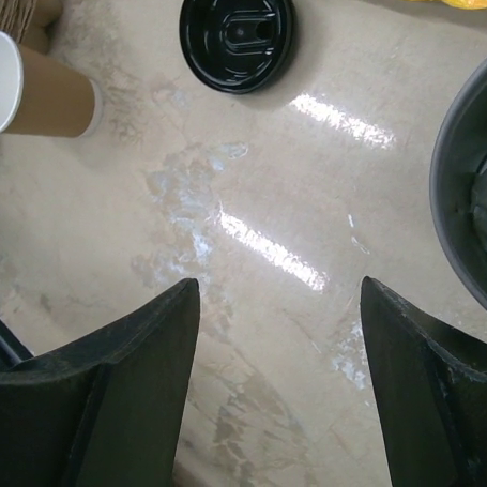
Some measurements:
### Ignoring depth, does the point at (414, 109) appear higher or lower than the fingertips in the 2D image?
higher

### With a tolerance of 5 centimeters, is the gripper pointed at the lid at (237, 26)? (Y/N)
Y

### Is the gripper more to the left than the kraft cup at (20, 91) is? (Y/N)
N

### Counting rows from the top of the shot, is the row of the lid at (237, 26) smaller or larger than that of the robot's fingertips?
smaller

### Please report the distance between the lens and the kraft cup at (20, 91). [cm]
33.9 centimeters

